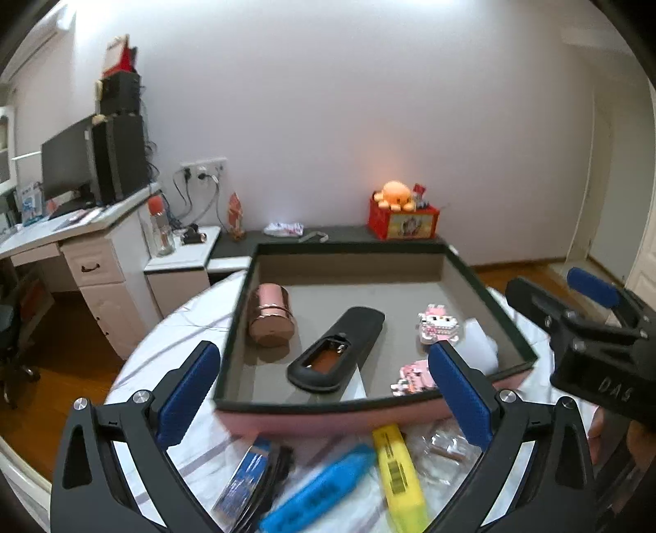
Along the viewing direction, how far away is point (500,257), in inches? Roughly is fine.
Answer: 67
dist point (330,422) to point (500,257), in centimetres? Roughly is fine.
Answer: 215
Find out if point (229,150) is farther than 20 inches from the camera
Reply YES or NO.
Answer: YES
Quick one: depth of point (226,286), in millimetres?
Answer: 339
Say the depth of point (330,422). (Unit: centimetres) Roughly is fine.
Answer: 15
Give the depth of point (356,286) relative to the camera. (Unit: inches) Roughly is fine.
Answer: 13
